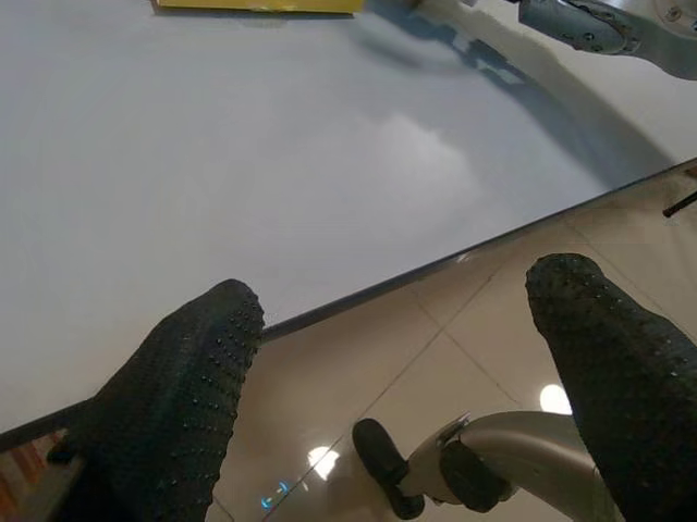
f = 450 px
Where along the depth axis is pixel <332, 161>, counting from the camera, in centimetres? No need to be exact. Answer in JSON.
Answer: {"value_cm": 18}
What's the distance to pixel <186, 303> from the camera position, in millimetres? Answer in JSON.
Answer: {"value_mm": 78}
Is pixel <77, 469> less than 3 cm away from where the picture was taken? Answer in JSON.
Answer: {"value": false}
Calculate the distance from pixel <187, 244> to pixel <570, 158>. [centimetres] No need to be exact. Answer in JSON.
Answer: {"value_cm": 20}
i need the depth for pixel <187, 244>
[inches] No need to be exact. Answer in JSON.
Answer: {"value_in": 6}
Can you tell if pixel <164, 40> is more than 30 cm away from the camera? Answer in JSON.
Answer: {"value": false}
